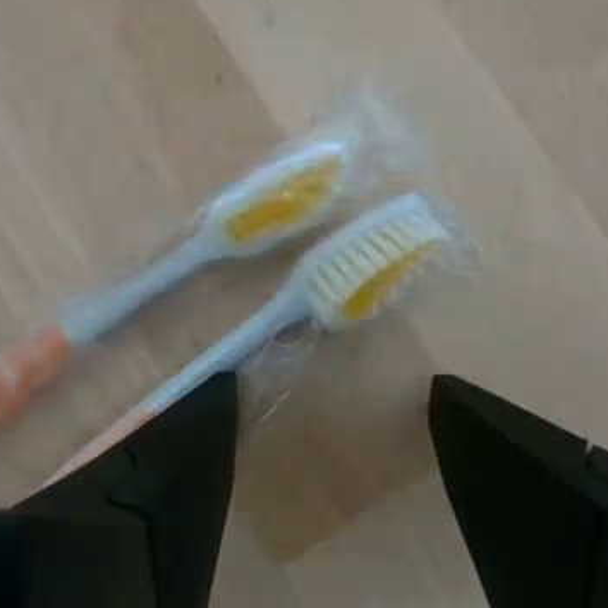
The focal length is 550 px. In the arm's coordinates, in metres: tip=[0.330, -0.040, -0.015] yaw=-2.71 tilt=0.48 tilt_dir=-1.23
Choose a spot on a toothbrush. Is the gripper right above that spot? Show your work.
Toothbrush: at (351, 275)
Going straight down, the gripper lands at: (332, 393)
Error right in the image ≈ 0.002 m
Error up in the image ≈ 0.022 m
Image right, in the arm's axes = (cos(yaw), sin(yaw)) = (cos(-2.71), sin(-2.71)) = (-0.908, -0.418)
Image up, in the arm's axes = (-sin(yaw), cos(yaw)) = (0.418, -0.908)
Move = error right × image right + error up × image up = 0.002 × (-0.908, -0.418) + 0.022 × (0.418, -0.908) = (0.007, -0.021) m
New position = tip + move = (0.330, -0.040) + (0.007, -0.021) = (0.337, -0.061) m
Length of the move = √(0.007² + (-0.021)²) = 0.022 m
Lined up (within 0.02 m)? 0.022 ≥ 0.02, so no
